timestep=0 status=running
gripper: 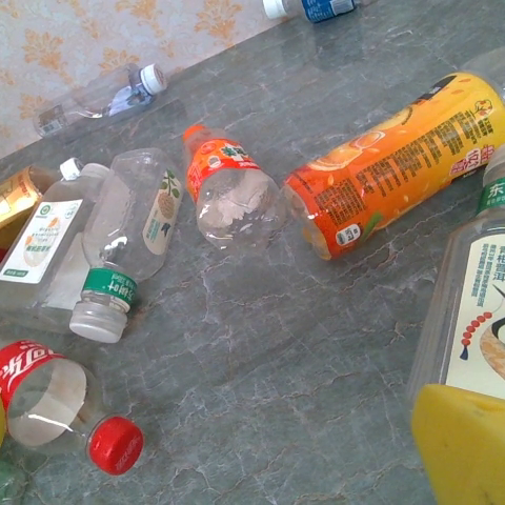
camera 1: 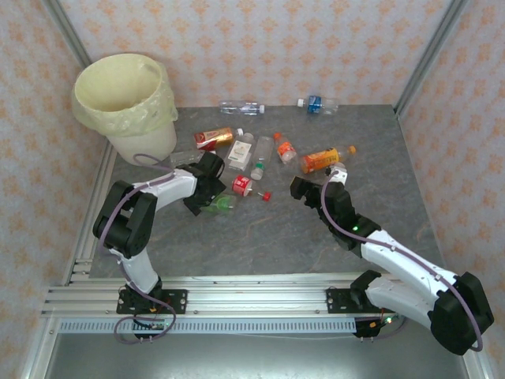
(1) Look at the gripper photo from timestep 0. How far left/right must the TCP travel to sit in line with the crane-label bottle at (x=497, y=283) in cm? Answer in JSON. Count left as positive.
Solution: {"left_cm": -12.5}
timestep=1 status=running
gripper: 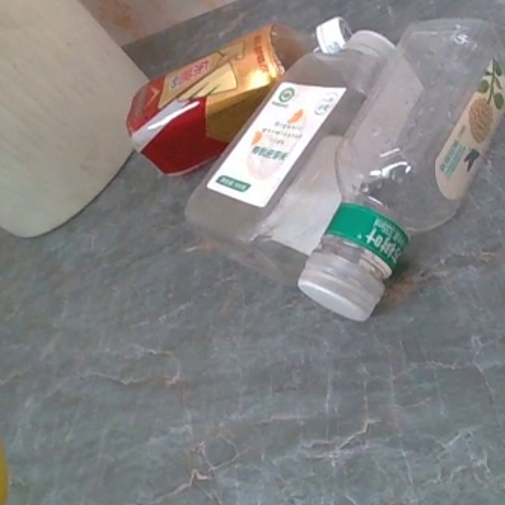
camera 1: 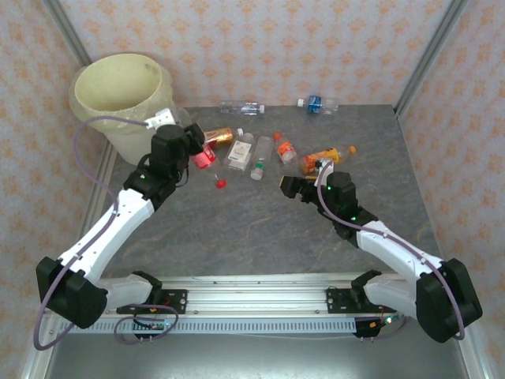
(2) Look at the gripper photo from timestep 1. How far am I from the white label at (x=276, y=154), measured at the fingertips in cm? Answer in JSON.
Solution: {"value_cm": 26.7}
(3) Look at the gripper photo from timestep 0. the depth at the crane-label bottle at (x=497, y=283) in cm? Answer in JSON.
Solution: {"value_cm": 17.5}
